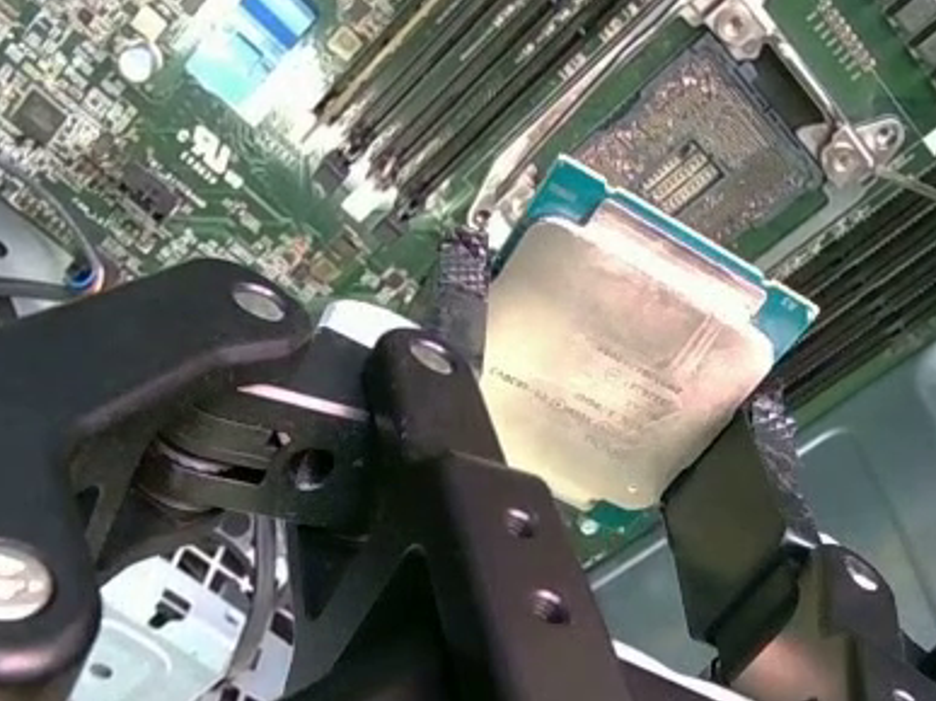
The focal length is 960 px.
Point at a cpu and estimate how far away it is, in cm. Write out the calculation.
Position in the image: (634, 342)
Endpoints: (490, 283), (724, 423)
Size in the image = sqrt((724 - 490)^2 + (423 - 283)^2) = 273 px
Physical size: about 4.2 cm
Depth = focal length * physical size / size in the image = 960 * 4.2 / 273 = 14.8 cm
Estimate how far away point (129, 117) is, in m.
0.255
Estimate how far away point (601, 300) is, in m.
0.139
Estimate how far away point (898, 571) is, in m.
0.242
